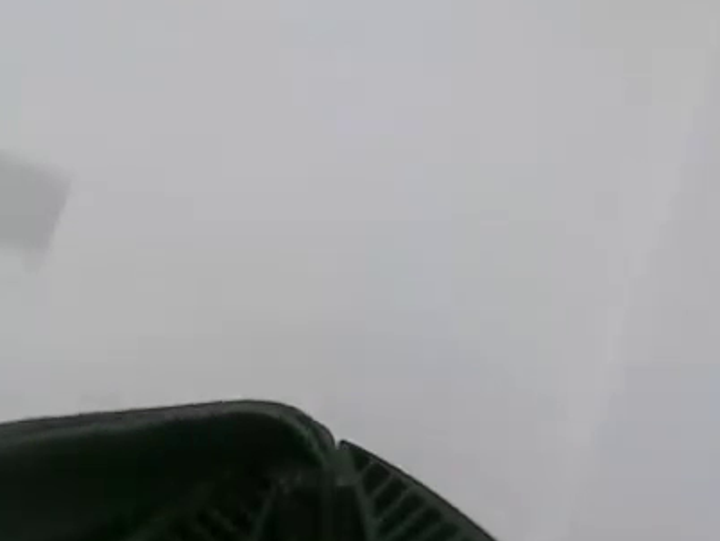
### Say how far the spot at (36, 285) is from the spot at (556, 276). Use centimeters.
Roughly 37.3 cm.

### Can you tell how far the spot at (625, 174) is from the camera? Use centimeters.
Roughly 62.5 cm.

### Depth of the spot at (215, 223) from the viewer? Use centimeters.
Roughly 56.4 cm.

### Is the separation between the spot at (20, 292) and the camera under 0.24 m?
No.

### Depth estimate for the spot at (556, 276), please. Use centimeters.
Roughly 62.0 cm.

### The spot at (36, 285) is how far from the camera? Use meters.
Roughly 0.540 m.

